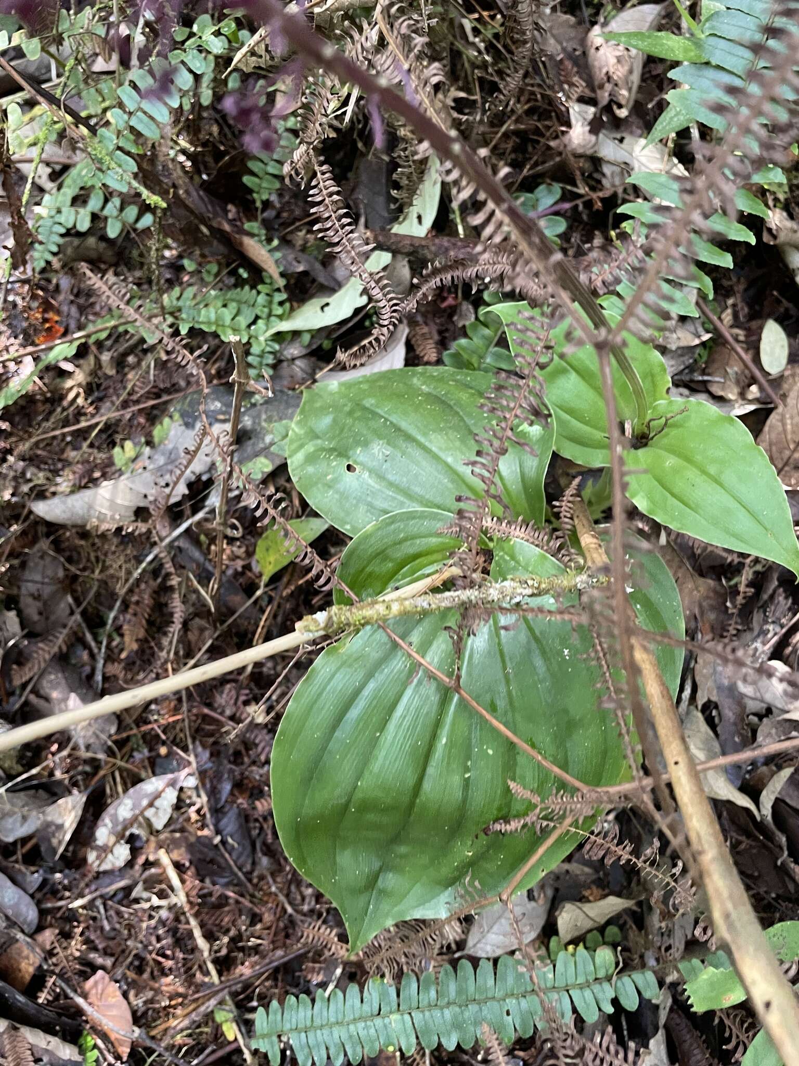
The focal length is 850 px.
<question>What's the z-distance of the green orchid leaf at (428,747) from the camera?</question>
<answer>The green orchid leaf at (428,747) appears at a camera distance of 0.298 m.</answer>
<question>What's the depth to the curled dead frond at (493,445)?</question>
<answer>The range from the camera to the curled dead frond at (493,445) is 0.257 m.</answer>
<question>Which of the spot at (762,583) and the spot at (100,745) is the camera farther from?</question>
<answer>Between the spot at (762,583) and the spot at (100,745), the more distant from the lens is the spot at (100,745).</answer>
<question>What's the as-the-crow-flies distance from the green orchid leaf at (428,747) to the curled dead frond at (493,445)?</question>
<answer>The 3D distance between the green orchid leaf at (428,747) and the curled dead frond at (493,445) comes to 0.111 m.</answer>
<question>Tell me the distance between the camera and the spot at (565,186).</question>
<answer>The depth at the spot at (565,186) is 0.382 m.</answer>
